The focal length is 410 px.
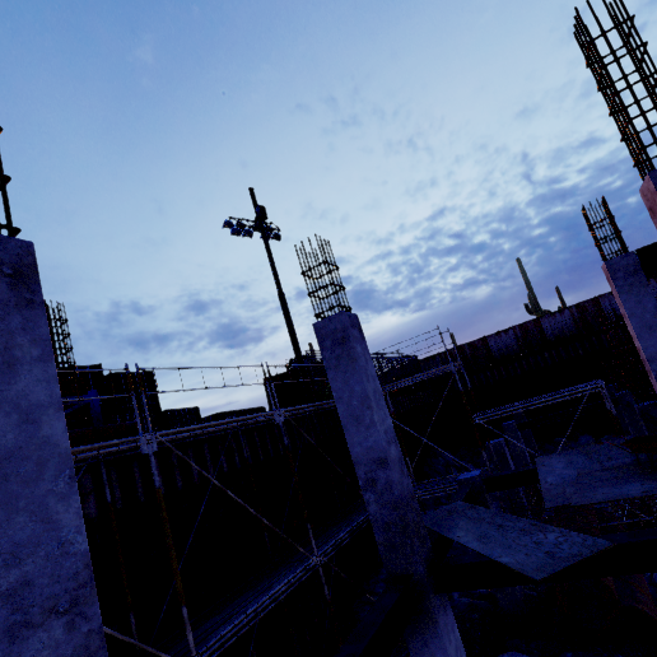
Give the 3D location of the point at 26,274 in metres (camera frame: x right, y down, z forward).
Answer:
(-1.93, -0.34, 2.80)

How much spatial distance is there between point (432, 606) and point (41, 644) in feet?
17.1

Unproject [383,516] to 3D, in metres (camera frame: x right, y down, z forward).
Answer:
(0.88, 2.91, 6.09)

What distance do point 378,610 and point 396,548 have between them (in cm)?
105

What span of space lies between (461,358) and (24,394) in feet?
105

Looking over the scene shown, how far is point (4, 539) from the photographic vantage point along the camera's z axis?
2.16 m

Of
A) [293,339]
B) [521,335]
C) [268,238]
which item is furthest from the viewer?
[521,335]

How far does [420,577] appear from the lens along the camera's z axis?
18.8ft

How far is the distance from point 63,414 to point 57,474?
363mm

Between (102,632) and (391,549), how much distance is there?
461 centimetres

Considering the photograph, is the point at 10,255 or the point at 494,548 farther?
the point at 494,548

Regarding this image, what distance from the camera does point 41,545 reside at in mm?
2271

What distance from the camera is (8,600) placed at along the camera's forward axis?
2074 millimetres

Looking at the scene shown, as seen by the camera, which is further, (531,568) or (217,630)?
(217,630)

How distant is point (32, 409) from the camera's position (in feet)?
8.23

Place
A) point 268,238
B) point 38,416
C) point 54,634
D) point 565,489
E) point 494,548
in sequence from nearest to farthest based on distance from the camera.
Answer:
point 54,634, point 38,416, point 494,548, point 565,489, point 268,238

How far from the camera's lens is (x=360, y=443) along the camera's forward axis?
20.9ft

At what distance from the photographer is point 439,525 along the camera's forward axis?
7502 millimetres

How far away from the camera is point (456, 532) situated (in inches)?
268

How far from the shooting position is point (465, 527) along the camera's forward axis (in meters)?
6.91

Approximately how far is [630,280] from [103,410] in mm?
20753

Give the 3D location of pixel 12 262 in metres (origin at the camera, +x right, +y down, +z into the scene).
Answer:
(-1.99, -0.40, 2.75)
